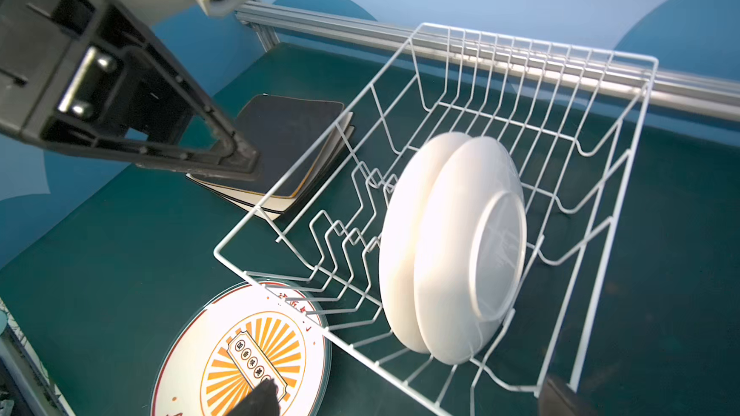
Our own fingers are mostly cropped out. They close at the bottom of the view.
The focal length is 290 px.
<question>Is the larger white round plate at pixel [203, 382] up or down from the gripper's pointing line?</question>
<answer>Down</answer>
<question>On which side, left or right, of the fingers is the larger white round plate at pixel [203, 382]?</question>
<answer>Left</answer>
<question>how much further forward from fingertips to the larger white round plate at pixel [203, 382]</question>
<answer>15.6 cm</answer>
